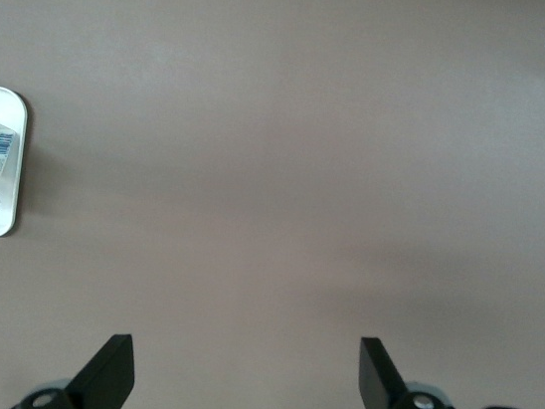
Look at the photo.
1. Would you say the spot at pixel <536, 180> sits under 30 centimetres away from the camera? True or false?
false
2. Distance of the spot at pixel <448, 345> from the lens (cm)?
59.8 centimetres
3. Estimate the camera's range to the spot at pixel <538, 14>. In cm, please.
51.2 centimetres
